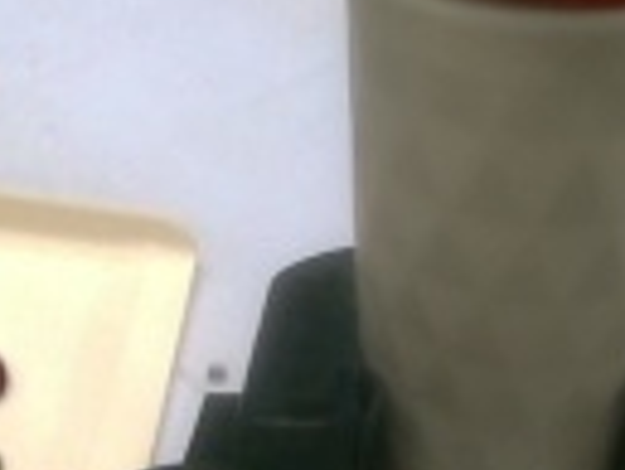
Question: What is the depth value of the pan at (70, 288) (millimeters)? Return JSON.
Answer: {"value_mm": 361}

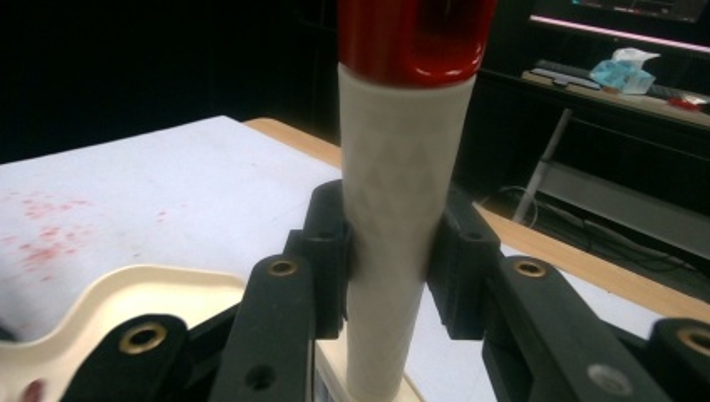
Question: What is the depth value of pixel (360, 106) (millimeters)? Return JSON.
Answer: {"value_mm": 66}

